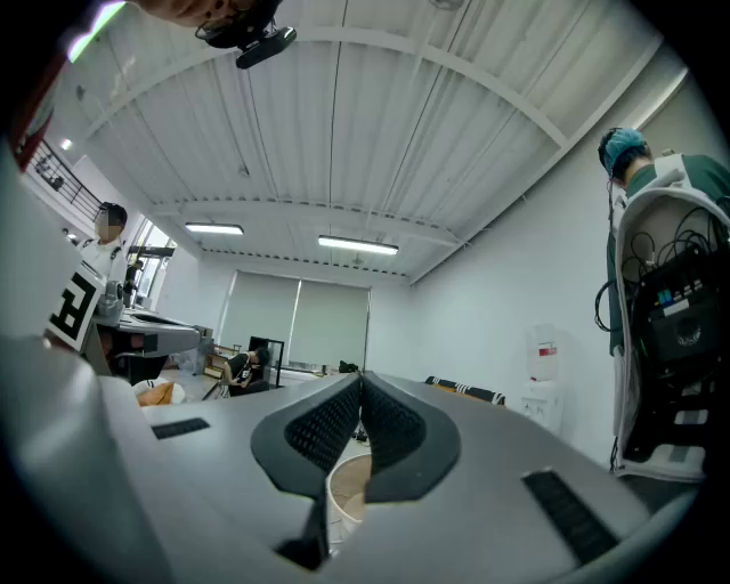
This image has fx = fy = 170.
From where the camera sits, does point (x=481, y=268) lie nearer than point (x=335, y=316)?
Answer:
Yes.
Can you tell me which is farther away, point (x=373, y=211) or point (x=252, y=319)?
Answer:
Point (x=252, y=319).
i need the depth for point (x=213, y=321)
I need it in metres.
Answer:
3.55 meters.
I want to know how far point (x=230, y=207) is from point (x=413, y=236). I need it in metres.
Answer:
2.87 meters.
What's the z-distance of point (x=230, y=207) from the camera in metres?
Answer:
2.12 meters.
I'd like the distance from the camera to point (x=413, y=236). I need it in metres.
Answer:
2.47 meters.
